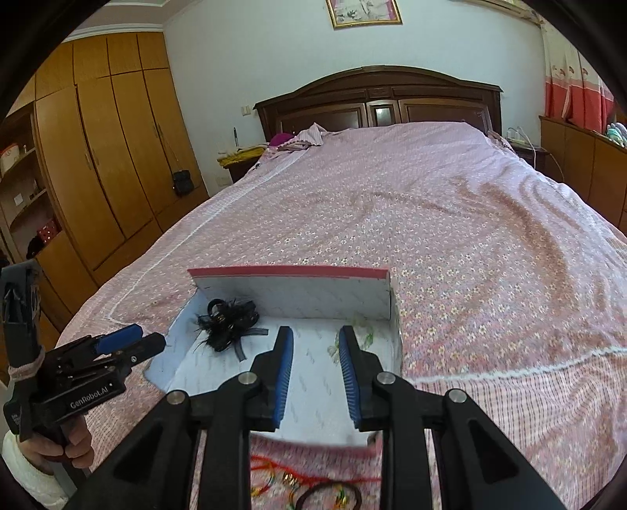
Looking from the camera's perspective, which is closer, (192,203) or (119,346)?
(119,346)

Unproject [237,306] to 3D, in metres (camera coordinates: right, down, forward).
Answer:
(-0.099, 0.045, 0.299)

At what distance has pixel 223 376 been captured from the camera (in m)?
0.256

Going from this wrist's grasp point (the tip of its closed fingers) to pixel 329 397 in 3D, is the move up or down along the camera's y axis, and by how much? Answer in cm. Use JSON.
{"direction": "down", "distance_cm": 8.7}

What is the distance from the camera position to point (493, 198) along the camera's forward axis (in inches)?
17.51

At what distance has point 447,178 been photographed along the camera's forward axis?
1.984ft

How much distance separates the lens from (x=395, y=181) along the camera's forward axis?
64.0 cm

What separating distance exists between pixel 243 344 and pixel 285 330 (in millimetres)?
208

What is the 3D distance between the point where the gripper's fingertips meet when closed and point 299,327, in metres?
0.173

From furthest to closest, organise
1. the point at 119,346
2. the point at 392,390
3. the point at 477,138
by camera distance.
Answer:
the point at 477,138 > the point at 119,346 > the point at 392,390

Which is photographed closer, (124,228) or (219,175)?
(124,228)

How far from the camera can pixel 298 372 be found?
0.803 ft

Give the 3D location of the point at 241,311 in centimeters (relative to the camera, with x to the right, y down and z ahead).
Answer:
(-9.3, 5.1, 29.4)

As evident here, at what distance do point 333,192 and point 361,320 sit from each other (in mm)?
462

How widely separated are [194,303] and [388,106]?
6.065ft

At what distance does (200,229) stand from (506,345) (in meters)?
0.770

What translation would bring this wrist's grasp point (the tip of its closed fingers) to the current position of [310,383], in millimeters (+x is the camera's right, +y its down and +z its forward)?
(-5, 79, 102)

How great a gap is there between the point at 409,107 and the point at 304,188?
52.90 inches

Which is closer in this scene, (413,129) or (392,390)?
(392,390)

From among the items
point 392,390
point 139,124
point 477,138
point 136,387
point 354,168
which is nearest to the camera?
point 392,390

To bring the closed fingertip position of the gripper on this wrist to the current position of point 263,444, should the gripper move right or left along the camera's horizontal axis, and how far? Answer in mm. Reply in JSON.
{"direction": "left", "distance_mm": 50}

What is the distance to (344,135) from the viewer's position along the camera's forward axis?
1.332m

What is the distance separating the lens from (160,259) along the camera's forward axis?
1.900 ft

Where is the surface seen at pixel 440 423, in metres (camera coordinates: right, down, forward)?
(0.042, 0.051, 0.060)

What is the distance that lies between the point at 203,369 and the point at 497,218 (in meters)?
0.583

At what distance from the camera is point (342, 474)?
0.494ft

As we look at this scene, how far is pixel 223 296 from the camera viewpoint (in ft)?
1.065
